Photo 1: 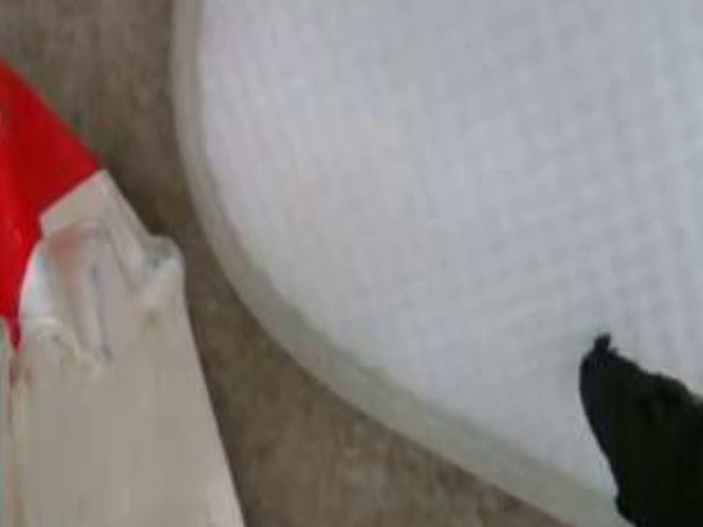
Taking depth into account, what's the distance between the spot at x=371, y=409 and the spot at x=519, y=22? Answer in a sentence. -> Measured point to point, the spot at x=371, y=409 and the spot at x=519, y=22 are 0.058 m apart.
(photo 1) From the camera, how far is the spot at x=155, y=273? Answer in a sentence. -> In camera coordinates, the spot at x=155, y=273 has a depth of 0.137 m.
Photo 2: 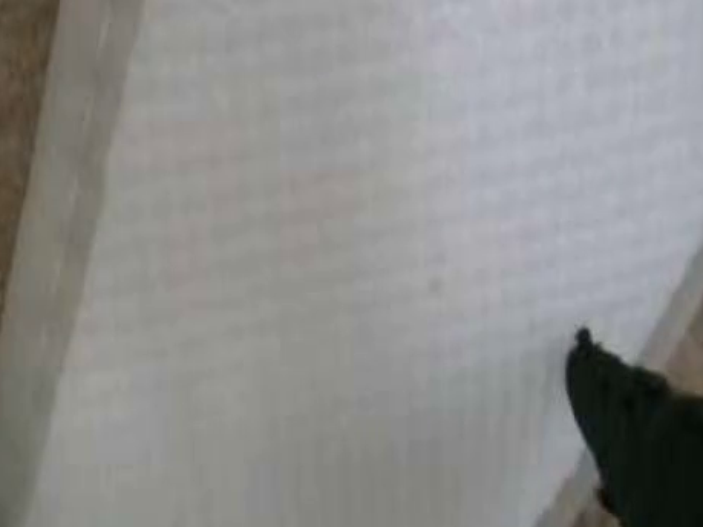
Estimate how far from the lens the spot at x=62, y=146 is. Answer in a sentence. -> From the viewpoint of this photo, the spot at x=62, y=146 is 0.142 m away.
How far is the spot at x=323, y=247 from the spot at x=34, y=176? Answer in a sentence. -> As the crow flies, the spot at x=323, y=247 to the spot at x=34, y=176 is 0.059 m.
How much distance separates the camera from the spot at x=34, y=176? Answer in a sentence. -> From the viewpoint of this photo, the spot at x=34, y=176 is 0.144 m away.
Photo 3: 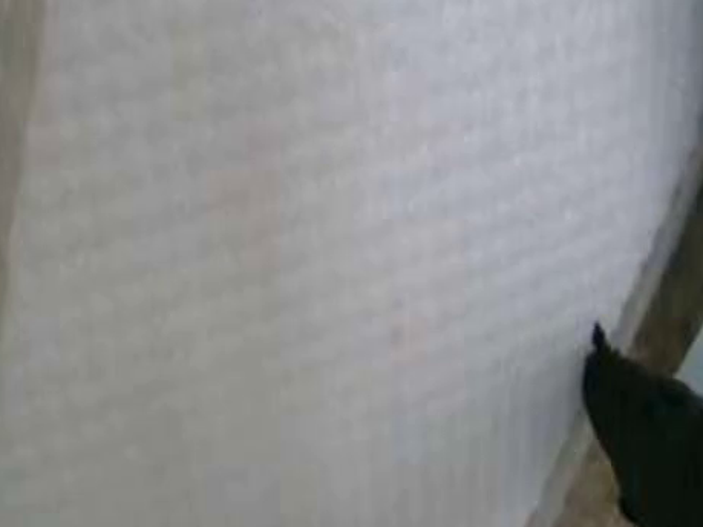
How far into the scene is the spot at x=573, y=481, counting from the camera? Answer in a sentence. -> In this image, the depth of the spot at x=573, y=481 is roughly 0.139 m.
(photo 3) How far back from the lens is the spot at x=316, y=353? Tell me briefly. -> The spot at x=316, y=353 sits 0.117 m from the camera.
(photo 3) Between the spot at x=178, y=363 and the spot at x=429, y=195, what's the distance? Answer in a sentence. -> Going straight from the spot at x=178, y=363 to the spot at x=429, y=195 covers 0.043 m.
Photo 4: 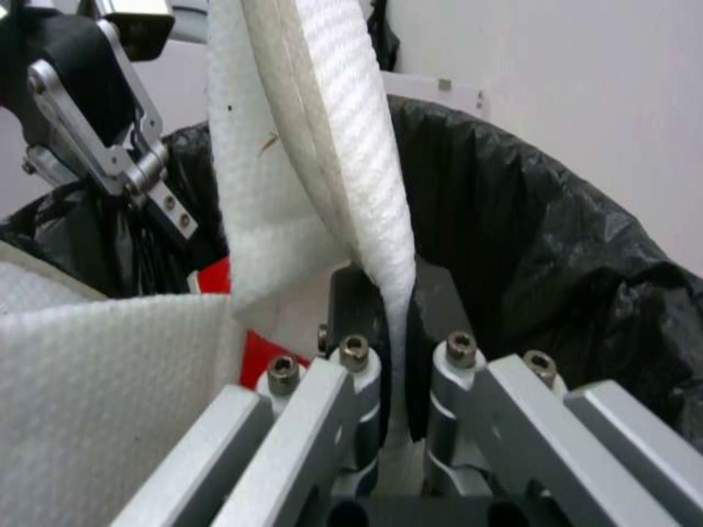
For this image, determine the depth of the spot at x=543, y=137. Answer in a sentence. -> The range from the camera to the spot at x=543, y=137 is 0.961 m.
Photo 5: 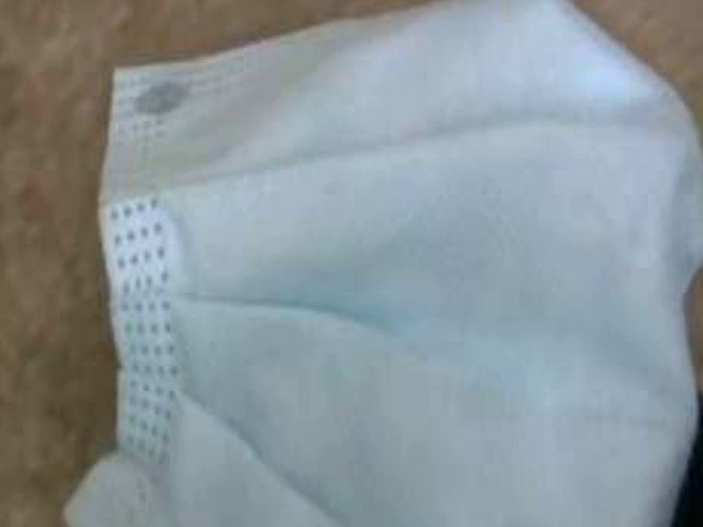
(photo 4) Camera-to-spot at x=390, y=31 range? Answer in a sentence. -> The distance between the lens and the spot at x=390, y=31 is 1.376 m.
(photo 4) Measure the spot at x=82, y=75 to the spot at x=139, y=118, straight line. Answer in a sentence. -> The distance separating the spot at x=82, y=75 and the spot at x=139, y=118 is roughly 0.027 m.
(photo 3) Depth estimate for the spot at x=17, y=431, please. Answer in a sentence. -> The camera sees the spot at x=17, y=431 at a depth of 0.104 m.
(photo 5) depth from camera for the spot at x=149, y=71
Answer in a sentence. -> From where the picture was taken, the spot at x=149, y=71 is about 0.125 m away.
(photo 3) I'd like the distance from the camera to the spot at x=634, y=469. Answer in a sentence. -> From the look of it, the spot at x=634, y=469 is 0.117 m from the camera.
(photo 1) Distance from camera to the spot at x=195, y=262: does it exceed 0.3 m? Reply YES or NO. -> NO.
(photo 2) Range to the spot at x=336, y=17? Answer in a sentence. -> Relative to the camera, the spot at x=336, y=17 sits at a depth of 0.139 m.
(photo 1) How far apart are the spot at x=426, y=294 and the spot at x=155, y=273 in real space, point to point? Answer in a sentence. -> The direct distance between the spot at x=426, y=294 and the spot at x=155, y=273 works out to 0.050 m.
